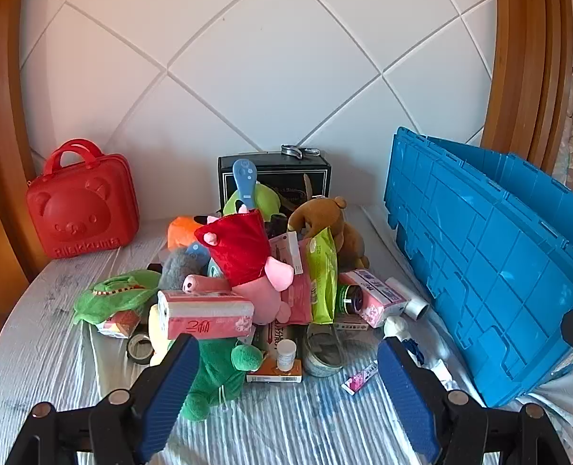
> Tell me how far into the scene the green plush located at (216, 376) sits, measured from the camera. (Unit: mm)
330 millimetres
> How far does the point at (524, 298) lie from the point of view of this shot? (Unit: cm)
28.1 centimetres
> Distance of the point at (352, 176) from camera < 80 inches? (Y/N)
Y
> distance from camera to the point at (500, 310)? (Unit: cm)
33.2 centimetres
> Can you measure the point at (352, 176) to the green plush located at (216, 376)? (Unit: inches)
32.9 inches
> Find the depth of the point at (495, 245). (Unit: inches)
13.5 inches
